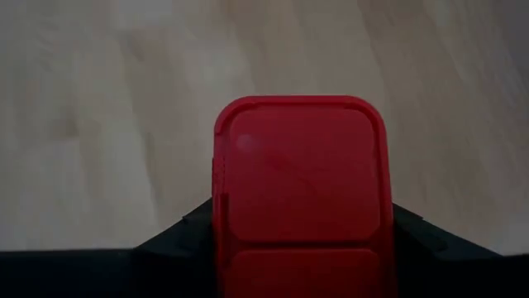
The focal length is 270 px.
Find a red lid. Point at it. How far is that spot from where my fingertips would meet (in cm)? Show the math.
Where the fingertips would meet: pixel (292, 195), depth ≈ 10.9 cm
Red lid: pixel (302, 199), depth ≈ 7.0 cm
Ahead = object depth - fingertip depth = 7.0 - 10.9 = -3.9 cm
Right of the fingertips ≈ -0.1 cm
Down from the fingertips ≈ -0.6 cm
Total distance = √(ahead² + right² + down²) = √((-3.9)² + (-0.1)² + (-0.6)²) = 3.9 cm
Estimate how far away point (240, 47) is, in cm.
19.4
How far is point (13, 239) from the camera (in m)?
0.19
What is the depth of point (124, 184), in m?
0.19
